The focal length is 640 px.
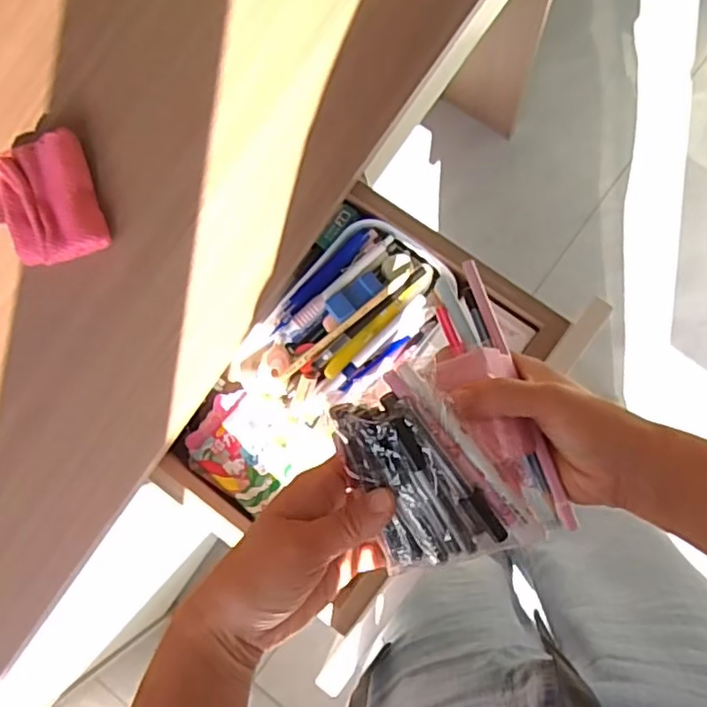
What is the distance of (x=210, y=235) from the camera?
55.4cm

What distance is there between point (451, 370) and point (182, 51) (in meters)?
0.405

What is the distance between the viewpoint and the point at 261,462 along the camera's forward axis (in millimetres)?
644

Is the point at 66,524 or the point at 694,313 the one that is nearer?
the point at 66,524

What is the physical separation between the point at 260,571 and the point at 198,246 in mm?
321

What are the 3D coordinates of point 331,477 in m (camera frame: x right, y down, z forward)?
(-0.012, 0.067, 0.349)

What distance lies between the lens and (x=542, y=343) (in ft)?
1.916

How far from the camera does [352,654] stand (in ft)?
1.731

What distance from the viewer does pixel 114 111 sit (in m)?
0.576

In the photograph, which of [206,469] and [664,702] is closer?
[664,702]

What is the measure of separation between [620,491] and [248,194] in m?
0.377

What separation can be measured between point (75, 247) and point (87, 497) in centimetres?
21.1

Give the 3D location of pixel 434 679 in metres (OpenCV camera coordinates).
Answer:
(0.060, 0.243, 0.477)

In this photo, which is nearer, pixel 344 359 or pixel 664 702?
pixel 664 702

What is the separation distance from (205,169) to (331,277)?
0.150 m

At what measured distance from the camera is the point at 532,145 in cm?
135.0

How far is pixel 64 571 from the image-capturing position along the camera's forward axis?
0.541 metres

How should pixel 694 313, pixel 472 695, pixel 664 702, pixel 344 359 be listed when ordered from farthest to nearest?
1. pixel 694 313
2. pixel 344 359
3. pixel 472 695
4. pixel 664 702

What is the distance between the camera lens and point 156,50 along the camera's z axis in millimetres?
570

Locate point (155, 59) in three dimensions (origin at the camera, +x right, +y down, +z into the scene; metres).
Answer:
(-0.177, -0.262, 0.571)

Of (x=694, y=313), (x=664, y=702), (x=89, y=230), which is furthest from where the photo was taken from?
(x=694, y=313)

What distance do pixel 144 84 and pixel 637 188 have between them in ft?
3.503

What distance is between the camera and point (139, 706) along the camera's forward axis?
315mm
